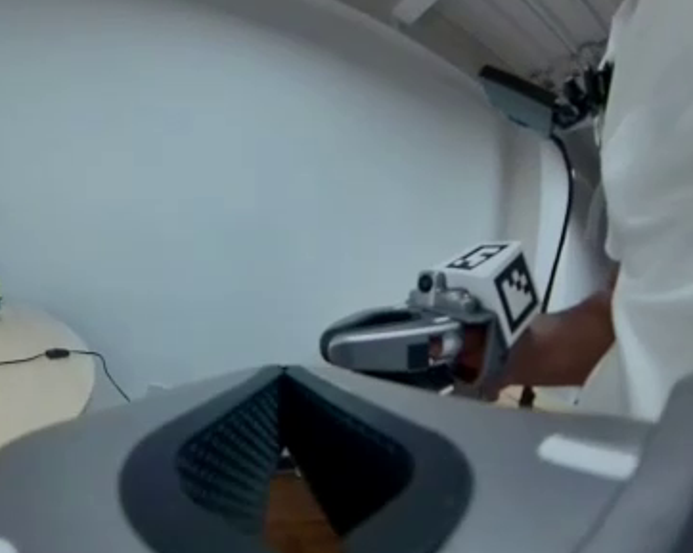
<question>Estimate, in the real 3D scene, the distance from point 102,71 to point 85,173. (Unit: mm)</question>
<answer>~428 mm</answer>
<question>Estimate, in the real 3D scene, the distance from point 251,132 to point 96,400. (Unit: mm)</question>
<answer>~1332 mm</answer>
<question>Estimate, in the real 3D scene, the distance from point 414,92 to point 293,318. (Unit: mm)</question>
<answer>~1297 mm</answer>
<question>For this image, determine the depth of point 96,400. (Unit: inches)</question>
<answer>Depth: 35.5 in.</answer>
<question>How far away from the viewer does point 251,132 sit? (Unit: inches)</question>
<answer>The depth is 40.0 in.</answer>
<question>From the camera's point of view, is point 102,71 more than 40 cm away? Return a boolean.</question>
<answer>True</answer>
